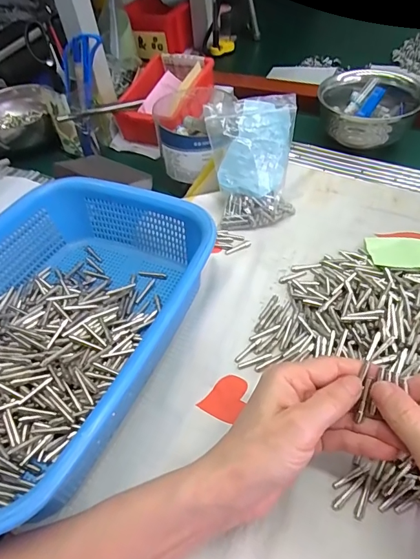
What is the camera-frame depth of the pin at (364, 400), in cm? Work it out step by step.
Edge pixels: (370, 378), (358, 423)
True size parallel to the image plane ≈ 2.9 cm
Apparent size = √((370 - 358)² + (423 - 378)²) = 47 px
Focal length ≈ 410 px
Distance from the camera = focal length · true size / apparent size = 410 · 2.9 / 47 = 25.3 cm
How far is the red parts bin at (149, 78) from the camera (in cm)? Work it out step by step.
Edge pixels: (208, 57), (128, 141)
True size parallel to the image plane ≈ 16.7 cm
Apparent size = √((208 - 128)² + (141 - 57)²) = 116 px
Distance from the camera = focal length · true size / apparent size = 410 · 16.7 / 116 = 59.0 cm
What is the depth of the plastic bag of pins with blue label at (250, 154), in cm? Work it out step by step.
Edge pixels: (249, 97), (249, 229)
True size parallel to the image plane ≈ 13.8 cm
Apparent size = 229 - 97 = 132 px
Distance from the camera = focal length · true size / apparent size = 410 · 13.8 / 132 = 42.9 cm
